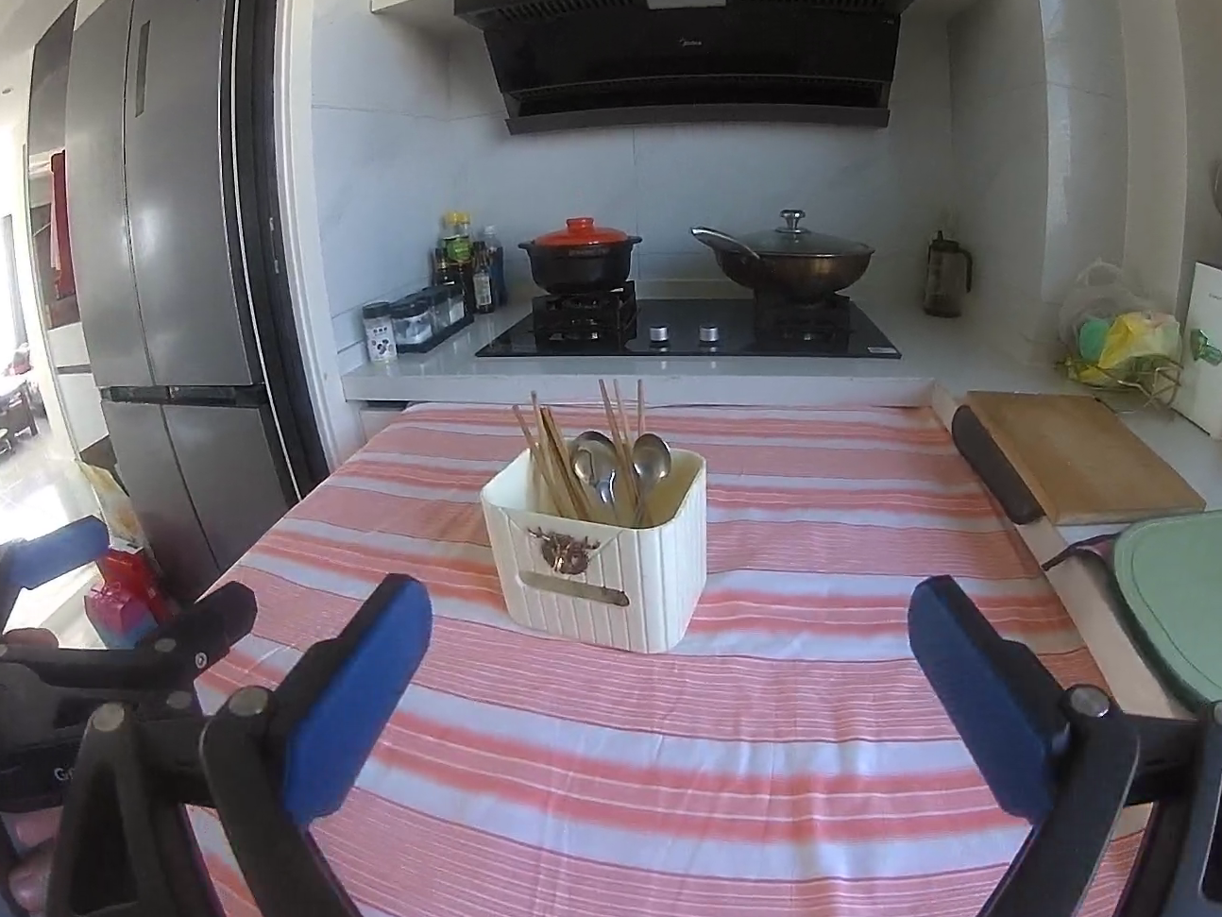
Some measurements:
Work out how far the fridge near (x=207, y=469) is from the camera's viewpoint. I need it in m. 1.026 metres
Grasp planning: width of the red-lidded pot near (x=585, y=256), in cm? 20.2 centimetres
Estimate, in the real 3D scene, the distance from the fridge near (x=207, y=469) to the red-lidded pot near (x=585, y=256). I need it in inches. 39.7 inches
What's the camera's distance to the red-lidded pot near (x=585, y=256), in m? 1.074 metres
